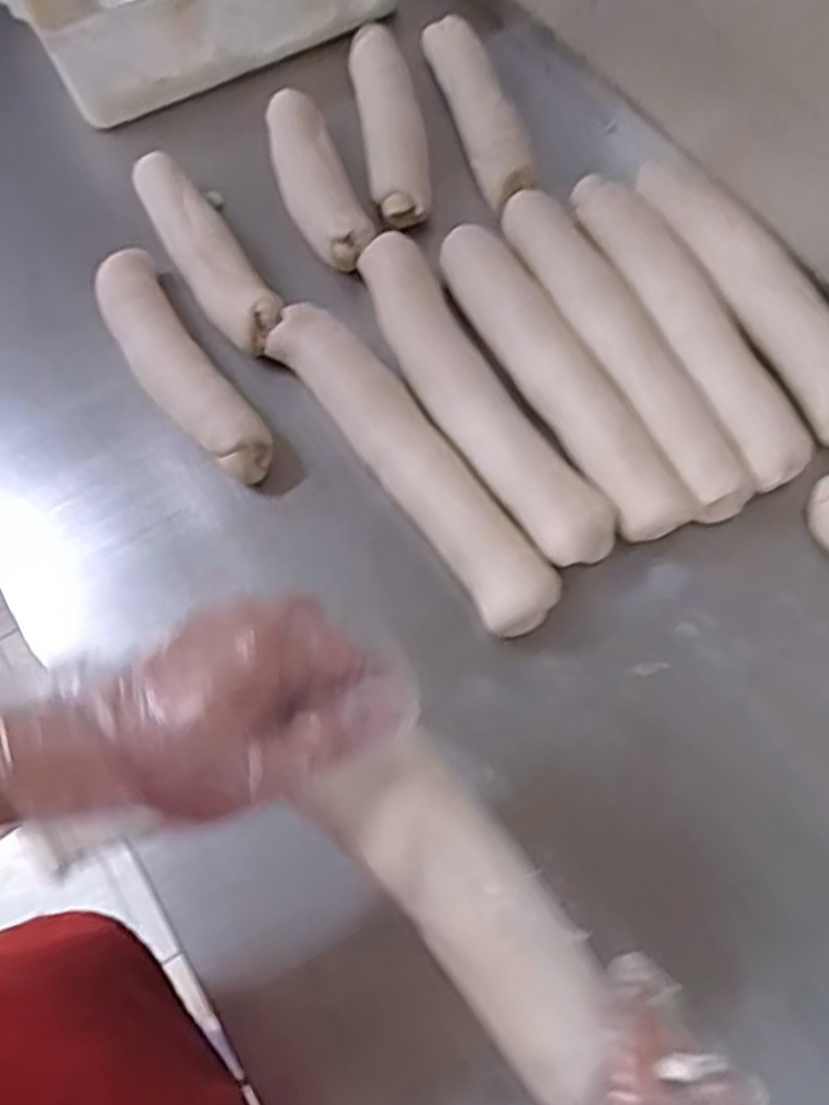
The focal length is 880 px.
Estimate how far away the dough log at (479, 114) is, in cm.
74.2
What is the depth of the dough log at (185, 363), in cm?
63.4
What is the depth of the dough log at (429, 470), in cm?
59.2
